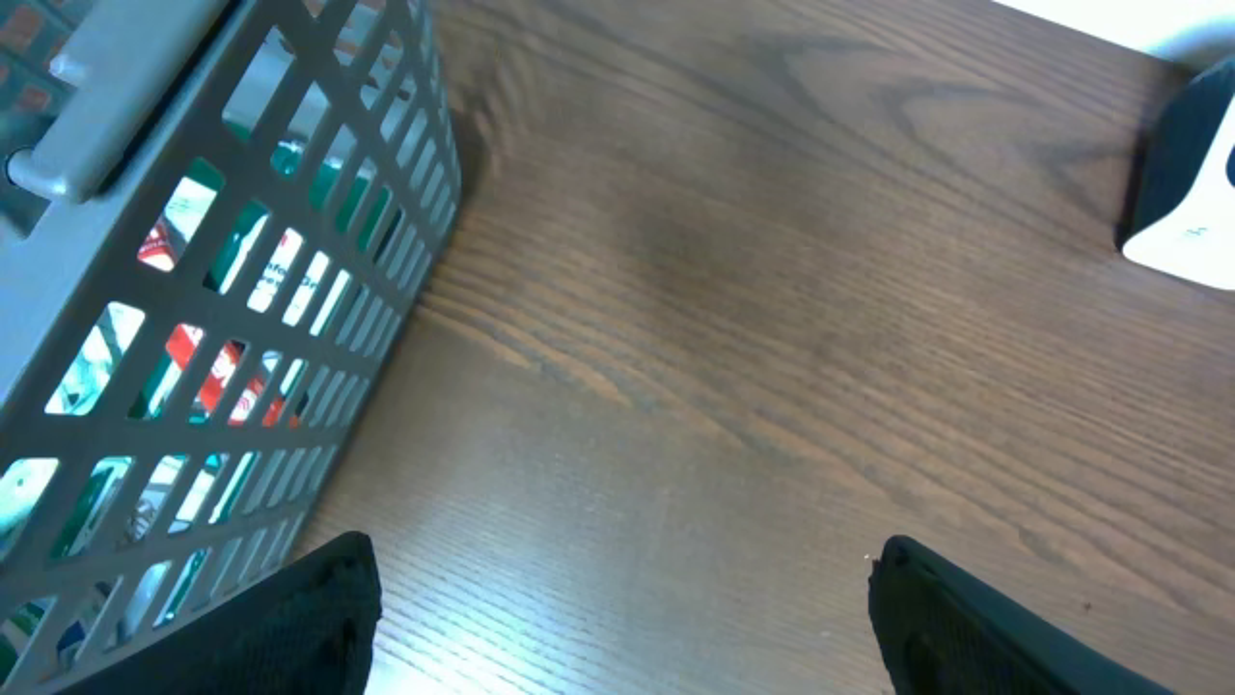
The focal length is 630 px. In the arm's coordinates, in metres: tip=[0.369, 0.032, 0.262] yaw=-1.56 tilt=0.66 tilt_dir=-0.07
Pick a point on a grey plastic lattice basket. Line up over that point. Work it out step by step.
Grey plastic lattice basket: pixel (213, 277)
Spot straight below the gripper: (592, 501)
Error right in the picture ≈ -0.106 m
Error up in the picture ≈ 0.066 m
Picture right, in the arm's axes = (cos(yaw), sin(yaw)) = (cos(-1.56), sin(-1.56)) = (0.011, -1.000)
Picture up, in the arm's axes = (-sin(yaw), cos(yaw)) = (1.000, 0.011)
Move = error right × picture right + error up × picture up = -0.106 × (0.011, -1.000) + 0.066 × (1.000, 0.011) = (0.065, 0.107) m
Goal = tip + move = (0.369, 0.032) + (0.065, 0.107) = (0.434, 0.139) m
Length of the move = √(0.065² + 0.107²) = 0.125 m
Lined up already (within 0.02 m)? 0.125 ≥ 0.02, so no
